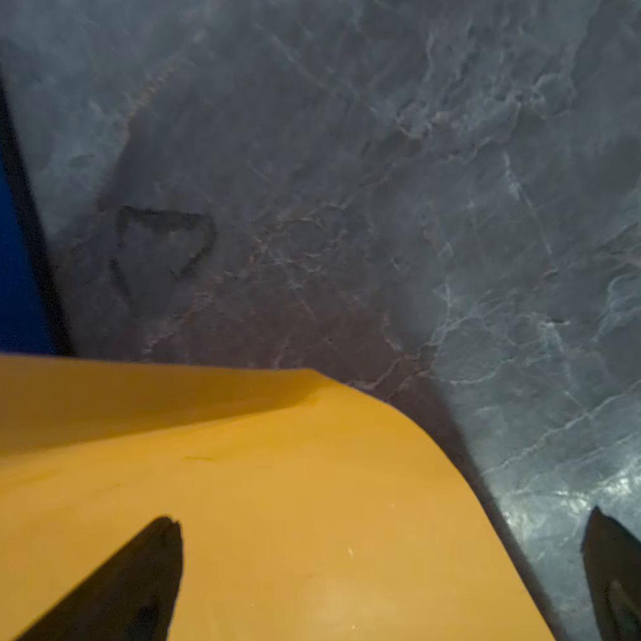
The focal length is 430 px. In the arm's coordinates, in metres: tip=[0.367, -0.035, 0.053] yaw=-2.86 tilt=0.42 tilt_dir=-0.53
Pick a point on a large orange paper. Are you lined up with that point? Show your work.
Large orange paper: at (351, 582)
Going straight down, the gripper lands at: (418, 442)
Offset right in the picture ≈ -0.023 m
Offset up in the picture ≈ -0.052 m
Picture right, in the arm's axes = (cos(yaw), sin(yaw)) = (cos(-2.86), sin(-2.86)) = (-0.961, -0.278)
Picture up, in the arm's axes = (-sin(yaw), cos(yaw)) = (0.278, -0.961)
Move = offset right * picture right + offset up * picture up = -0.023 * (-0.961, -0.278) + (-0.052) * (0.278, -0.961) = (0.008, 0.056) m
Target = tip + move = (0.367, -0.035) + (0.008, 0.056) = (0.375, 0.021) m
Length of the move = sqrt(0.008^2 + 0.056^2) = 0.057 m
Lined up (within 0.02 m)? 0.057 >= 0.02, so no
